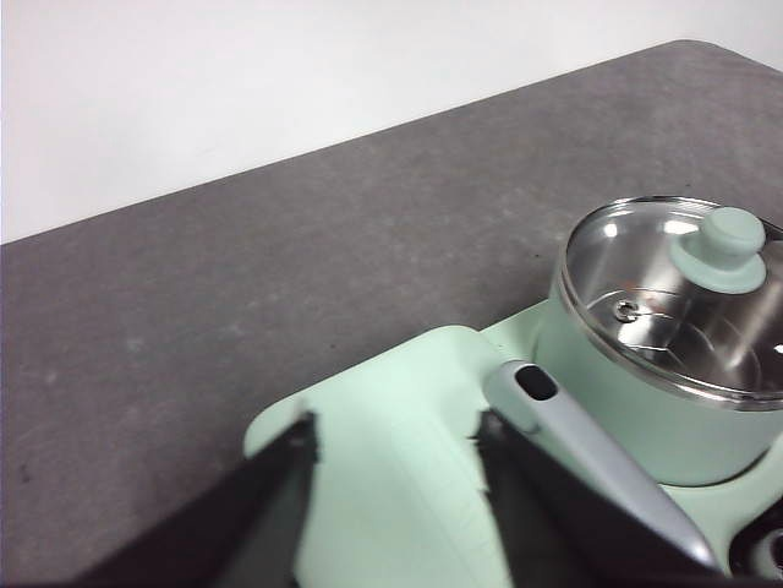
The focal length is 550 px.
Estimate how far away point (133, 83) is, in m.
0.538
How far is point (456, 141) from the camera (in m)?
0.698
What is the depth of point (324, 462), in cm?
29.9
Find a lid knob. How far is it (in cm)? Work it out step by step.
Pixel: (718, 257)
Opposite edges: (717, 208), (717, 292)
Size in the image = 292 − 208 = 84 px
Physical size ≈ 4.4 cm
Depth = focal length × physical size ÷ size in the image = 550 × 4.4 ÷ 84 = 28.8 cm
